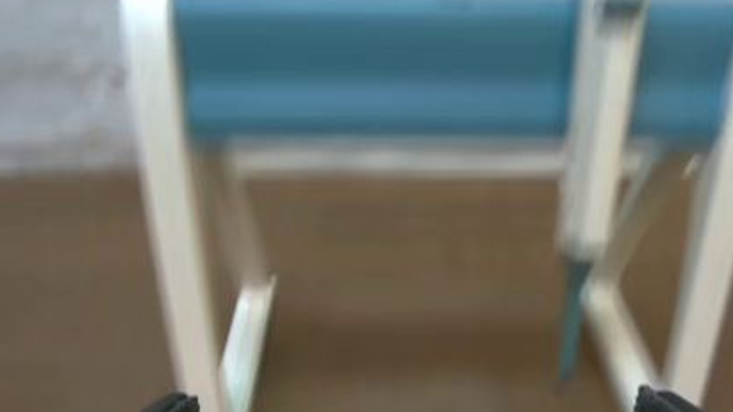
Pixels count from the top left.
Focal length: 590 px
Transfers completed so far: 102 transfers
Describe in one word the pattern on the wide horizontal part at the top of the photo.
Plain

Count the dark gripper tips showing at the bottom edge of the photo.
Two gripper tips

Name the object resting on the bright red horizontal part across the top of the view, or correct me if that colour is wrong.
That horizontal part is blue, not red.

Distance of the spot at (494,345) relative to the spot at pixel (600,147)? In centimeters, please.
Approximately 22.9cm.

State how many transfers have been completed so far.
102 transfers have been completed so far.

